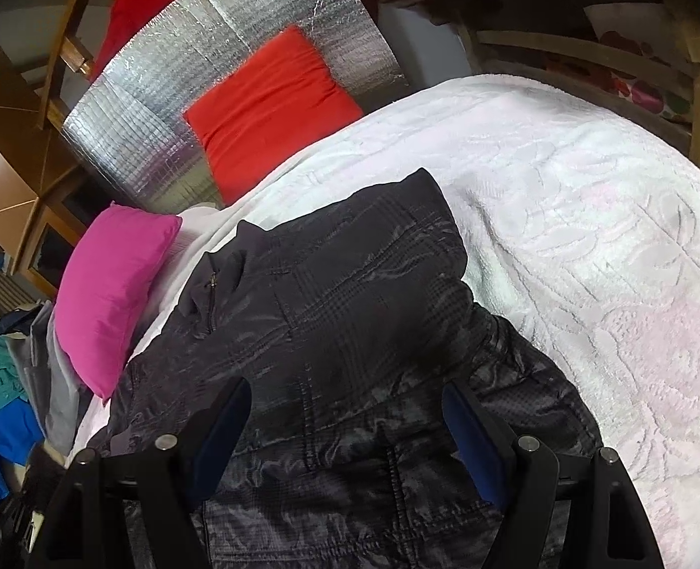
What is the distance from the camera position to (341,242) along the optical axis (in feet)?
0.912

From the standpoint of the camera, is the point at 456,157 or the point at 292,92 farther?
the point at 292,92

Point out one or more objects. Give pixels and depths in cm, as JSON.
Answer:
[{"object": "red cushion", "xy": [268, 109], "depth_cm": 65.6}, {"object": "magenta cushion", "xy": [113, 290], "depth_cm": 43.2}, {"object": "white textured bedspread", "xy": [588, 204], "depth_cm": 19.6}, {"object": "black quilted puffer jacket", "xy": [338, 345], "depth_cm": 21.7}]

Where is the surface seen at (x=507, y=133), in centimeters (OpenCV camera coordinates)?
(19.0, -18.3, 30.6)

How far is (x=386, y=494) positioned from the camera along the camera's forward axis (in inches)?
5.49

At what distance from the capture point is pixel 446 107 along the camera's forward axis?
16.77 inches

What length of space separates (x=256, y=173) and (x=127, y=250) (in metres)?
0.336

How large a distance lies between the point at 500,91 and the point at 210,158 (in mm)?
712

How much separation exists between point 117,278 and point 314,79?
2.063 ft

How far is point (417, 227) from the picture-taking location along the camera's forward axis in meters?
0.224

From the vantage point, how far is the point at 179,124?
0.768m

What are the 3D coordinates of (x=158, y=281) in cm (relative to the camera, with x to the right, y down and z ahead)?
(-37.6, -0.8, 52.2)

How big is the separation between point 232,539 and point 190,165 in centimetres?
104.1

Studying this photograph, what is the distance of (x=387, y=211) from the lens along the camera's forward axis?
25.1 cm

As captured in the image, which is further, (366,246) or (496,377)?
(366,246)

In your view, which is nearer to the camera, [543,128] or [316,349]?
[316,349]

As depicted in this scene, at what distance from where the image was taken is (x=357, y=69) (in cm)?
74.3

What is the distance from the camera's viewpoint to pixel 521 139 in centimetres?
28.7
